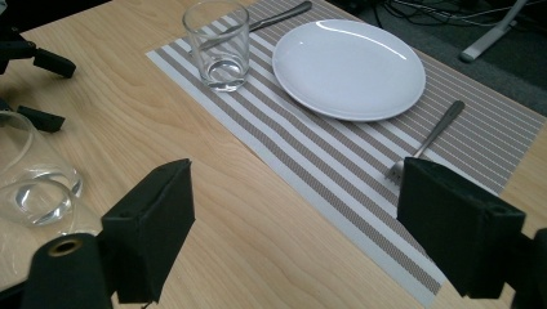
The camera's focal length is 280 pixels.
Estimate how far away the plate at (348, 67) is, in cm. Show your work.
True span ≈ 19.9 cm
Opposite edges: (273, 57), (424, 83)
Span in pixels = √((424 − 273)² + (83 − 57)²) = 153 px
Depth = focal length × true span / span in pixels = 280 × 19.9 / 153 = 36.4 cm
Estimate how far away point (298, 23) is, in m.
0.45
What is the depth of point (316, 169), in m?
0.30
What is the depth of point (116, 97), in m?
0.35
